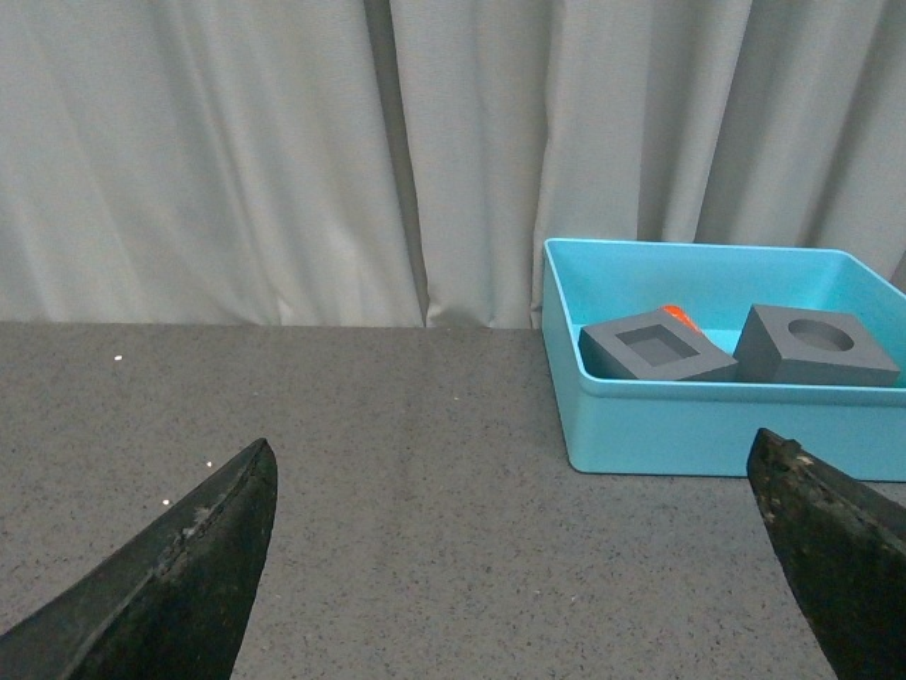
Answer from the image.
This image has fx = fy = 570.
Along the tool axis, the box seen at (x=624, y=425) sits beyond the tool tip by 25.2 cm.
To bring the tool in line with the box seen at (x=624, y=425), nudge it right.
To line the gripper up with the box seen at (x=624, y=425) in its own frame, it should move 11.7 cm to the right and 18.9 cm down.
